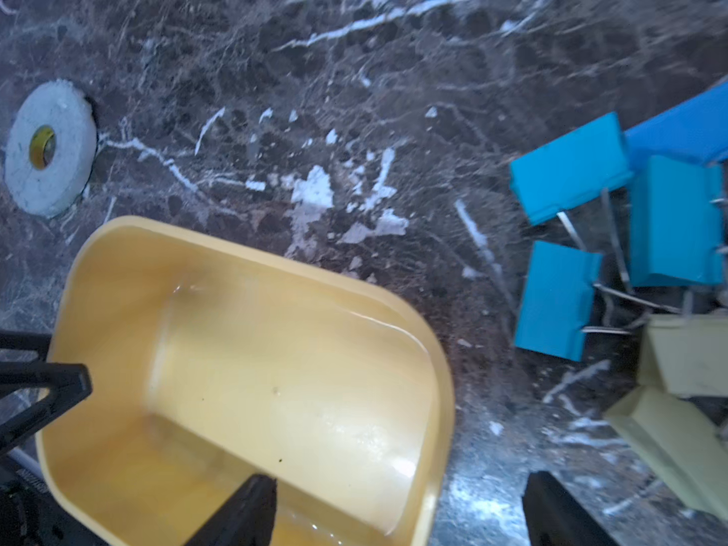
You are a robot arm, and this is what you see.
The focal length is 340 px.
The lateral move that lines the hand up with the shallow yellow plastic storage box located at <260, 364> is 9.6 cm to the left.
For the fingertips to be even with the shallow yellow plastic storage box located at <260, 364>, the arm must advance 13.0 cm.
